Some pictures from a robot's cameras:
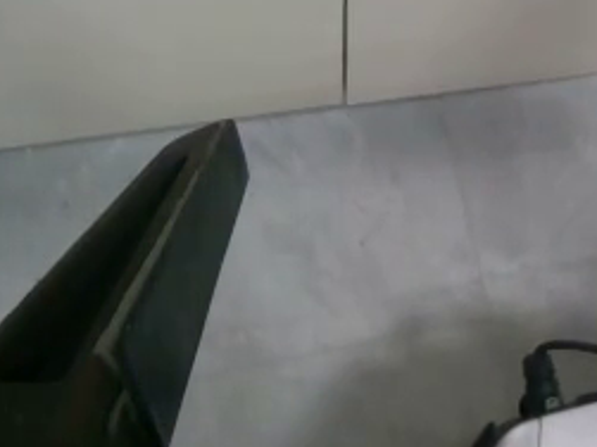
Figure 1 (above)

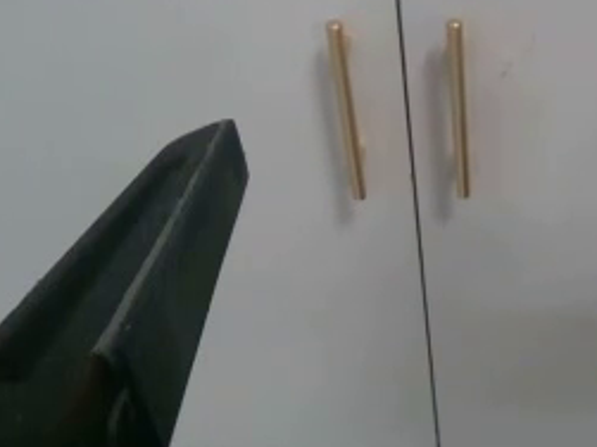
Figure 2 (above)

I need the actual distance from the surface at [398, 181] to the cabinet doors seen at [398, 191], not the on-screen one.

1.0 centimetres

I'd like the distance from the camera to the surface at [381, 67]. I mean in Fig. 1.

68.4 centimetres

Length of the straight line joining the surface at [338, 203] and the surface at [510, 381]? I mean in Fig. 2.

26.7 centimetres

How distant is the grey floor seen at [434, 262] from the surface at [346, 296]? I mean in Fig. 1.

9.9 centimetres

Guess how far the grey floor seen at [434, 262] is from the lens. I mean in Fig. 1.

82.2 centimetres

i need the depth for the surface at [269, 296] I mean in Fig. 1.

82.3 centimetres

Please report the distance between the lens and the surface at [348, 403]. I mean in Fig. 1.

78.8 centimetres

